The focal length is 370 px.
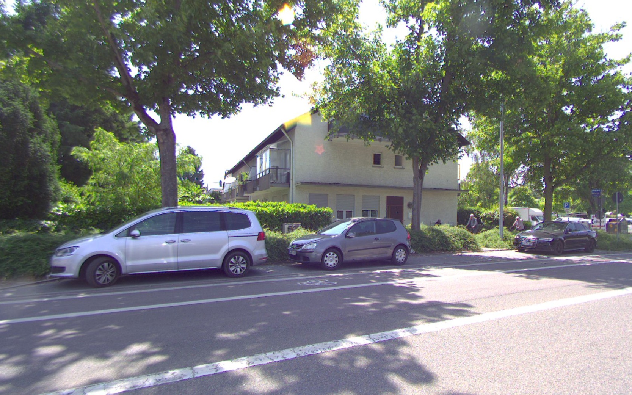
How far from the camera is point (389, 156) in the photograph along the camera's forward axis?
24.6 metres

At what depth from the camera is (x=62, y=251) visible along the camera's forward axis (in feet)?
26.2

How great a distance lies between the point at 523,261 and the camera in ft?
40.3

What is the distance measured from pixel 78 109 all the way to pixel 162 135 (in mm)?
16440

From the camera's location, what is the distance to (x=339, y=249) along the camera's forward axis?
10.9 meters

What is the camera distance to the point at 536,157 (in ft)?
73.6

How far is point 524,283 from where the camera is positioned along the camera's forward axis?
7.77 meters

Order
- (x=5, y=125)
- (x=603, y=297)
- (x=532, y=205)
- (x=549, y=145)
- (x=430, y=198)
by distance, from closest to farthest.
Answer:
(x=603, y=297) < (x=5, y=125) < (x=549, y=145) < (x=430, y=198) < (x=532, y=205)

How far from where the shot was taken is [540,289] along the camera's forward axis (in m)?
7.05

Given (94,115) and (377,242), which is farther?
(94,115)

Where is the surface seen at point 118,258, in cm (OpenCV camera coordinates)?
(-425, 127, 817)

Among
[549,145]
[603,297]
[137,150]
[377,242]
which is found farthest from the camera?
[549,145]

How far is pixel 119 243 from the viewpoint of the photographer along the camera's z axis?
818cm

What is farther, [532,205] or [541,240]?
[532,205]

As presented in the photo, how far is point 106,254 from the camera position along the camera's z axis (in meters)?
8.13

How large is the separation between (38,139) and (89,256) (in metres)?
8.18

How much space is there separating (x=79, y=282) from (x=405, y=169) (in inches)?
805

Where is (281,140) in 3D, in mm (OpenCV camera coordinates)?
(-2209, -3571, 24609)

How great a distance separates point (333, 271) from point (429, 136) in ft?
26.1

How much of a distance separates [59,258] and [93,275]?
0.74 metres

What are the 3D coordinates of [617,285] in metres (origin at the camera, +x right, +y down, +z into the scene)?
(6.28, 1.76, 7.48)

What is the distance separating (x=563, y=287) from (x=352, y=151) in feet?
56.9

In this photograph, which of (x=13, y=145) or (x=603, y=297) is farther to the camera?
(x=13, y=145)
